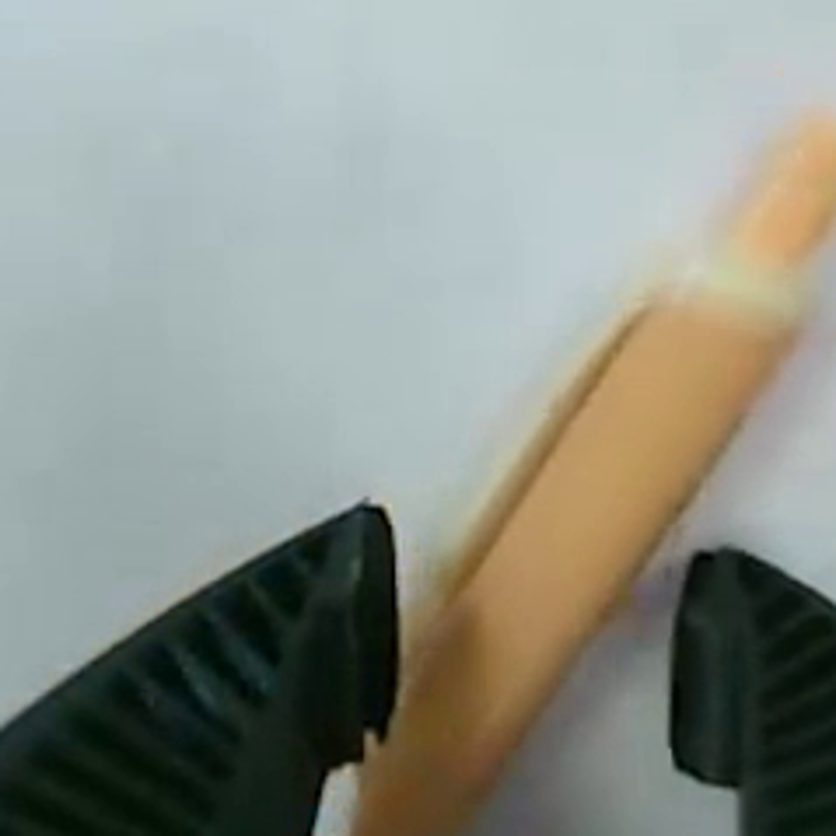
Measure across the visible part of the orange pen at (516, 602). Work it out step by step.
Actual size ≈ 1.6 cm
Opposite edges: (451, 558), (584, 648)
Size in pixels = √((584 - 451)² + (648 - 558)²) = 161 px
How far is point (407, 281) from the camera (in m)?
0.151
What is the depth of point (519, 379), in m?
0.149
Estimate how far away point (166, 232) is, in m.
0.156
